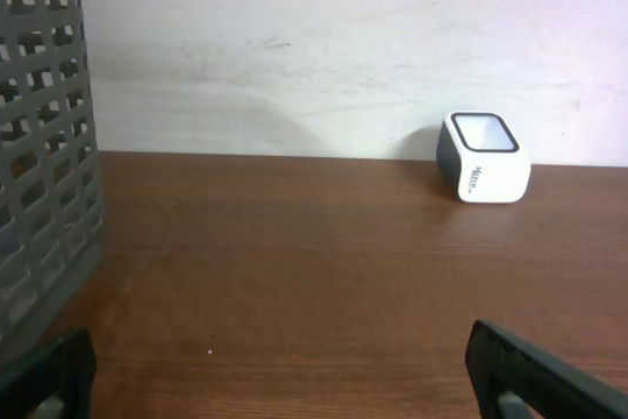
Q1. Lateral shift needed to align the end effector with the grey basket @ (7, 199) in centimeters? Return JSON. Use signs: + is right.
A1. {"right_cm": -17.5}

Q2. How far is it, along the gripper's heading, from the fingertips to the grey basket in centimeters? Return JSON.
A2. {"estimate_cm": 14.6}

